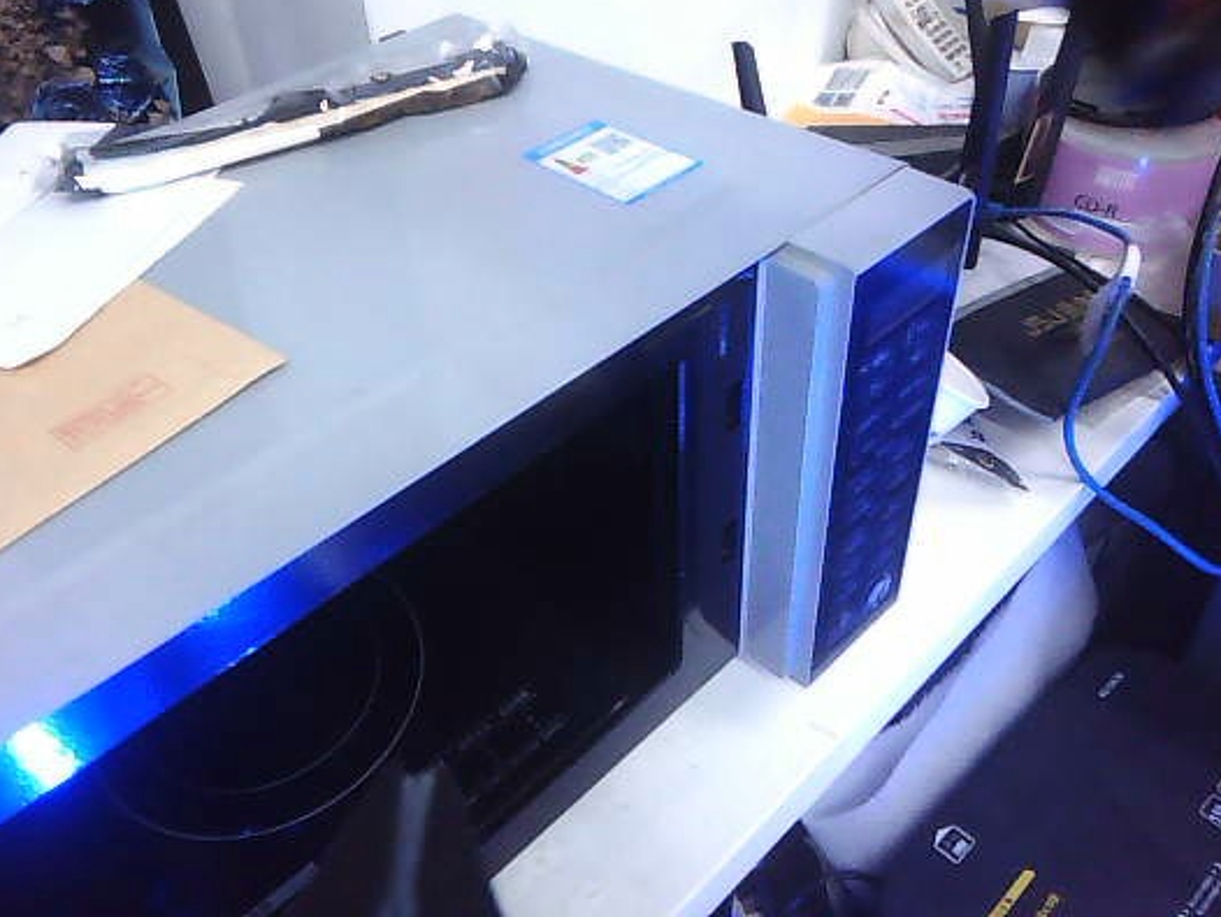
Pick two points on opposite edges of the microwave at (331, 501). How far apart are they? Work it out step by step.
Real size ≈ 30.1 cm
Edges: (174, 253), (539, 830)
Size in pixels = √((539 − 174)² + (830 − 253)²) = 683 px
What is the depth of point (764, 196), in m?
0.408
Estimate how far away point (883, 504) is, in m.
0.479
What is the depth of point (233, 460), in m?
0.311
